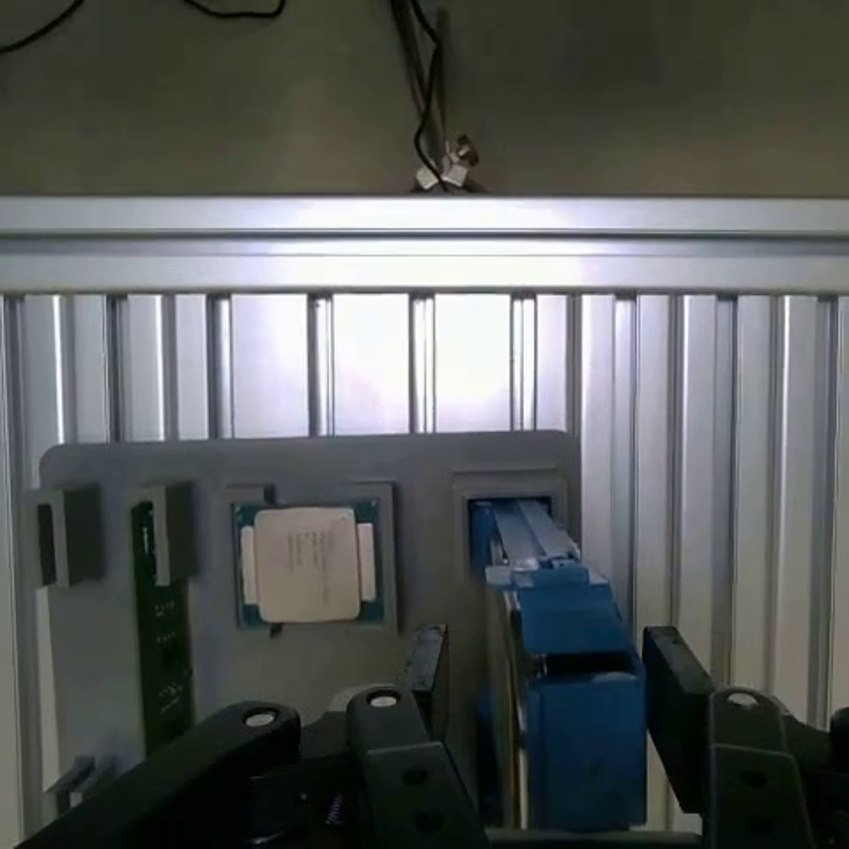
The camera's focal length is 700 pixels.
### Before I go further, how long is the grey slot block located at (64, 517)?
35 mm

